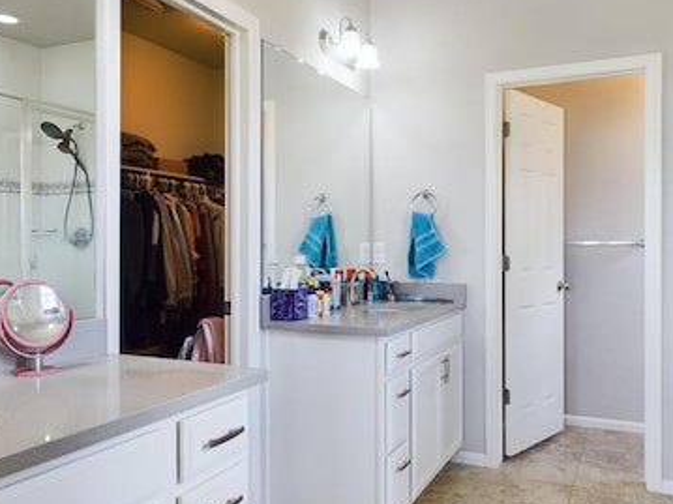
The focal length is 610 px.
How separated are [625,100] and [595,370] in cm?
173

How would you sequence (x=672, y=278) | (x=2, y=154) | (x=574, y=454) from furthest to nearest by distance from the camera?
(x=574, y=454) > (x=672, y=278) > (x=2, y=154)

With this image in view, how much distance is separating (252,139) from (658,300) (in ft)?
6.76

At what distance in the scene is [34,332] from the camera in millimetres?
1429

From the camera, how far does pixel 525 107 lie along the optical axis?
3.41m

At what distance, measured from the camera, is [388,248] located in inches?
137

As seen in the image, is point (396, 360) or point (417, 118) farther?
point (417, 118)

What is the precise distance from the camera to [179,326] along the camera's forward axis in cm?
332

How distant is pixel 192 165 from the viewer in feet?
12.7

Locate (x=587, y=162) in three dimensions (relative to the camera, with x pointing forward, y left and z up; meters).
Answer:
(4.01, -1.63, 0.59)

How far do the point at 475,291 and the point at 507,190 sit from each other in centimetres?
57

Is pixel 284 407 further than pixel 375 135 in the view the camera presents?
No

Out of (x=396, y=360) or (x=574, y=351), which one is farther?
(x=574, y=351)

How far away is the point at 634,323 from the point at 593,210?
2.47 ft

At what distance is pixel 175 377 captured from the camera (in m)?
1.37

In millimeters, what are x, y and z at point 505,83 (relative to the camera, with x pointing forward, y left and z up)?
(3218, -883, 887)

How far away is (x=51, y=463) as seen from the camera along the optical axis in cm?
94

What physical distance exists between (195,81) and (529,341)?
2.70 m

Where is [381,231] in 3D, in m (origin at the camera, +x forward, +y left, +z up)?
(3.49, -0.25, 0.12)

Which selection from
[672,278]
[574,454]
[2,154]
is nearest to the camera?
[2,154]

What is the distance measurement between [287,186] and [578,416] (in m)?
2.61

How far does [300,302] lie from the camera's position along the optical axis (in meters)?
2.56

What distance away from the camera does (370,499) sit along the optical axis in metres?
2.30
